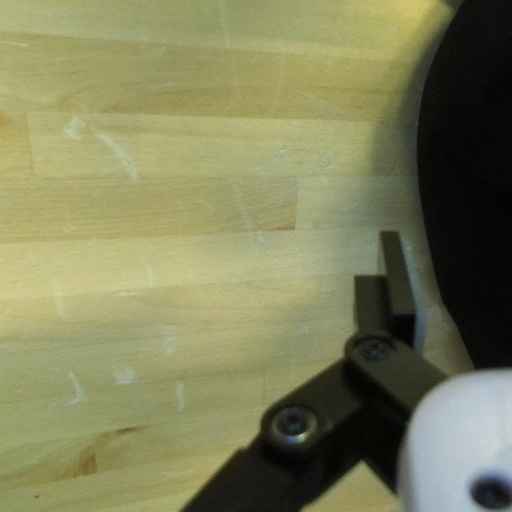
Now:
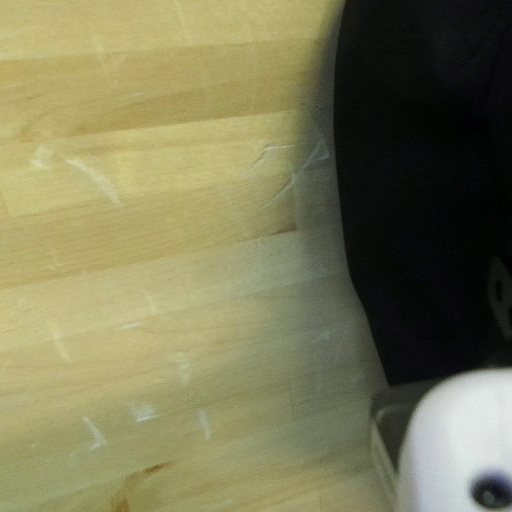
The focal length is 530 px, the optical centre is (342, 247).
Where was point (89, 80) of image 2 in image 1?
[129, 64]
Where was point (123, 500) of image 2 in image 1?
[92, 456]
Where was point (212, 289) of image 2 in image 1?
[208, 272]
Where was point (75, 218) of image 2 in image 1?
[94, 187]
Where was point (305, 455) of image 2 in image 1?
hidden
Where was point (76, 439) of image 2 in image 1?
[59, 391]
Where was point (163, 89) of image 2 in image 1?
[195, 83]
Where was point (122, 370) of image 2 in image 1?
[112, 334]
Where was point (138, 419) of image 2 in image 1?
[119, 382]
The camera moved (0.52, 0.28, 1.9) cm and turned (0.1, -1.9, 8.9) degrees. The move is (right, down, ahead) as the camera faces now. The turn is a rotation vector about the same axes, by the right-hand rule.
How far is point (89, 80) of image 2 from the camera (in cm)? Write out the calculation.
Same point in image 1: (129, 64)
Lens distortion: small
With the camera's turn undone = (129, 64) rotated by (-0.1, 1.9, -8.9) degrees = (124, 101)
Shift in x = 124 - 89 = 35 px
Pixels from centre = 124 - 342 = -218 px
Depth = (focal length · move right - pixels from centre · move ahead) / shift = (530 · 0.52 - (-218) · 1.9) / 35 = (275.6 - (-414.2)) / 35 = 689.8 / 35 = 19.7 cm
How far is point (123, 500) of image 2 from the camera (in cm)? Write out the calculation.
Same point in image 1: (92, 456)
Lens distortion: small
With the camera's turn undone = (92, 456) rotated by (-0.1, 1.9, -8.9) degrees = (148, 489)
Shift in x = 148 - 123 = 25 px
Pixels from centre = 148 - 342 = -194 px
Depth = (focal length · move right - pixels from centre · move ahead) / shift = (530 · 0.52 - (-194) · 1.9) / 25 = (275.6 - (-368.6)) / 25 = 644.2 / 25 = 25.8 cm
